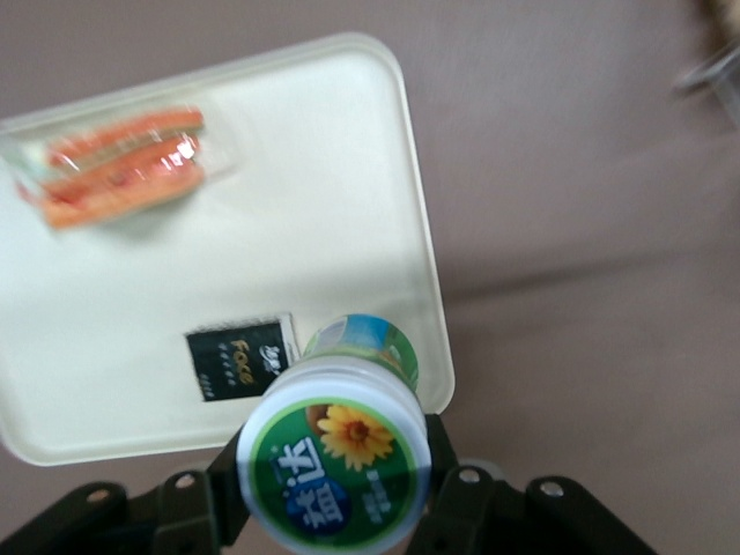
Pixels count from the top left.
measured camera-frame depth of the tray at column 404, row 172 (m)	0.30
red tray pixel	Not visible
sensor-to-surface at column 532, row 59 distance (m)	0.28
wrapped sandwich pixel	column 121, row 163
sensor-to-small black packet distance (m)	0.32
